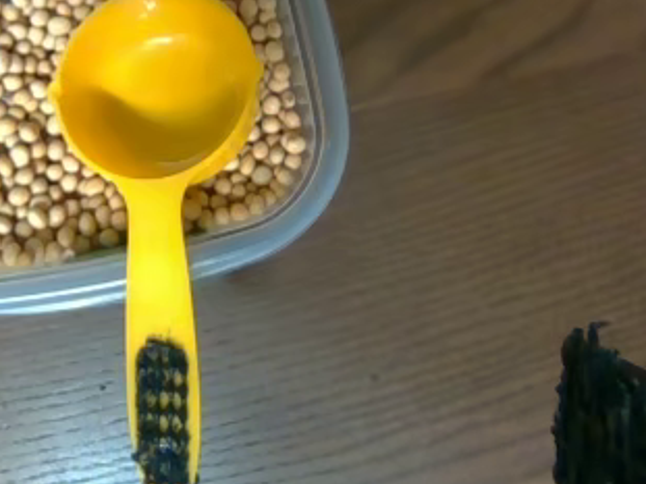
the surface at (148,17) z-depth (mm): 208
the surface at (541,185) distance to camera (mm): 294
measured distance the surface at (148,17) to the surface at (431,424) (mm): 195
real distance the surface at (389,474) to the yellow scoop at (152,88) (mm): 183
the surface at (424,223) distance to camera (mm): 288
